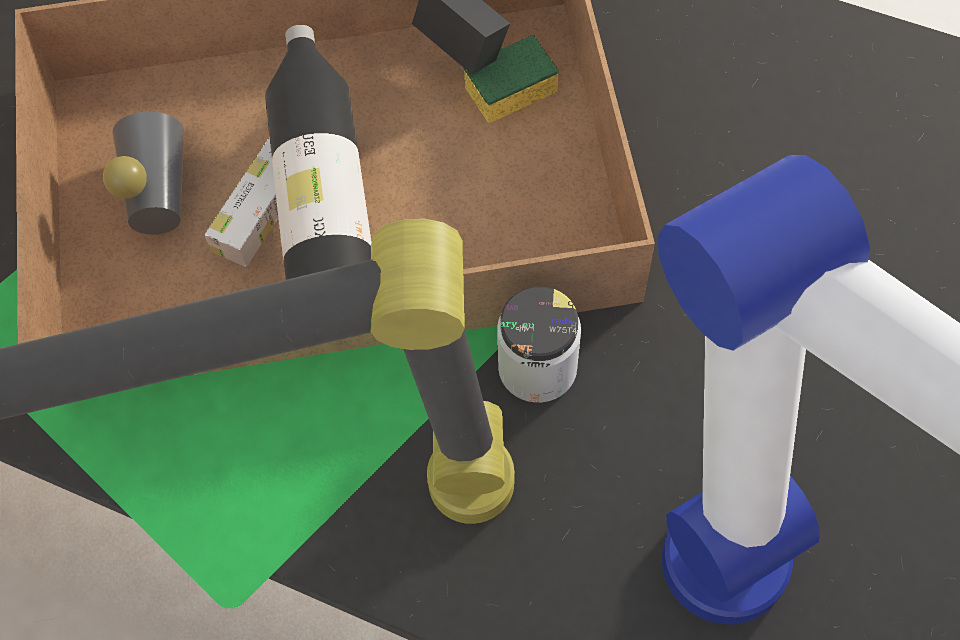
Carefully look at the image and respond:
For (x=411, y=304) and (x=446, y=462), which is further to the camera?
(x=446, y=462)

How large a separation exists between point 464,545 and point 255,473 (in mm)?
217

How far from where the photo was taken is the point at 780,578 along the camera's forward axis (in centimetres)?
116.3

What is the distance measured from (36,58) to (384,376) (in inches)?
20.67

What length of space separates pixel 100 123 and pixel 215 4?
18.8cm

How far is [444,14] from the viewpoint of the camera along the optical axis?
137.5 centimetres

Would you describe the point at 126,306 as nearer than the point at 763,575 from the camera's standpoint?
No

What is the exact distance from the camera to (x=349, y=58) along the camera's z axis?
58.06 inches

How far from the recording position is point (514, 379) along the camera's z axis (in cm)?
124.6

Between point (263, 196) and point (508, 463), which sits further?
point (263, 196)

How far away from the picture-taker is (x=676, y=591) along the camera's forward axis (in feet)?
3.85

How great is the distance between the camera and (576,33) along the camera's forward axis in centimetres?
144.5

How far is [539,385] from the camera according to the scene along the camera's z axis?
1.24 metres

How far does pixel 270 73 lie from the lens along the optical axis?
1468mm

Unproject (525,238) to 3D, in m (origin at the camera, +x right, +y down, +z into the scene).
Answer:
(0.048, -0.086, 1.363)

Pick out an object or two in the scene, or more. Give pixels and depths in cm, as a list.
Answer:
- cup (160,167): 133.8 cm
- bottle (315,162): 126.8 cm

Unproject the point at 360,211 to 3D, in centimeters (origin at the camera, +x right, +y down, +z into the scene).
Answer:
(-11.8, -10.7, 127.1)

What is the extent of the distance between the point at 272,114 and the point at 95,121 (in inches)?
10.04
